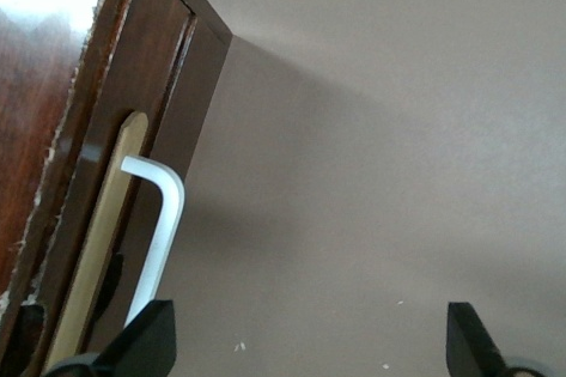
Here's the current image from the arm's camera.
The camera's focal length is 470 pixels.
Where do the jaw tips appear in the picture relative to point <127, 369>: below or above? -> above
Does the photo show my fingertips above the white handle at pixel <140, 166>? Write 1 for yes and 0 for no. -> 0
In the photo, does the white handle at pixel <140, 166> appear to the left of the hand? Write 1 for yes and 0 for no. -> 1
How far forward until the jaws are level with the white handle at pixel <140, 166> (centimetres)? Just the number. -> 5.3
